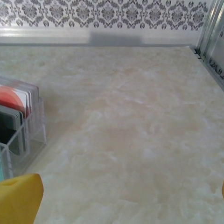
left or right for the cards at (4, 110)
left
How far must I push the gripper forward so the fingertips line up with the cards at (4, 110)?
0.114 m
